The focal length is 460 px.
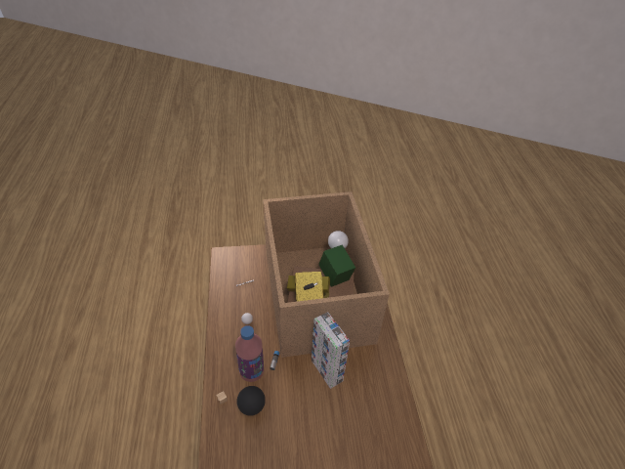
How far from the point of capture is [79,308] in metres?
2.296

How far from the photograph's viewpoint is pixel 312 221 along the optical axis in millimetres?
1386

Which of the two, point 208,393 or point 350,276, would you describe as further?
point 350,276

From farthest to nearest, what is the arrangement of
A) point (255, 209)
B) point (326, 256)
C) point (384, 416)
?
1. point (255, 209)
2. point (326, 256)
3. point (384, 416)

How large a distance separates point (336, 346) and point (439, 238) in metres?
1.874

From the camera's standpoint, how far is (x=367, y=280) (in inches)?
48.08

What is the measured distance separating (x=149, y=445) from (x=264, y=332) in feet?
3.216

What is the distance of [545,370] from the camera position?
7.022 feet

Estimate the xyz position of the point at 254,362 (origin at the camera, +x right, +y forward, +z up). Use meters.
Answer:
(-0.138, 1.086, -0.302)

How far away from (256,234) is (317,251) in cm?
129.0

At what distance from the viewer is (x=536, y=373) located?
2.128 metres

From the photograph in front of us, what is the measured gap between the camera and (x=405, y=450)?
3.426ft

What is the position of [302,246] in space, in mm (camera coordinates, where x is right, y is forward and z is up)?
(-33, 1457, -39)

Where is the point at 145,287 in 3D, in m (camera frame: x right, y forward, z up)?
(-0.877, 2.400, -0.279)

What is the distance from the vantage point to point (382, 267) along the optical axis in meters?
2.558

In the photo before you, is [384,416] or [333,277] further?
[333,277]

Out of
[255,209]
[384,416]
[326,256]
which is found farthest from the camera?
[255,209]

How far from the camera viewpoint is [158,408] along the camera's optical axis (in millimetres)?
1950

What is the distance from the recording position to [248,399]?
1.050 metres

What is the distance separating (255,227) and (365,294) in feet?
5.717

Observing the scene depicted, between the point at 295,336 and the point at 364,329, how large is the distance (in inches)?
7.10

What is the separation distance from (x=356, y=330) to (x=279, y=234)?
398mm
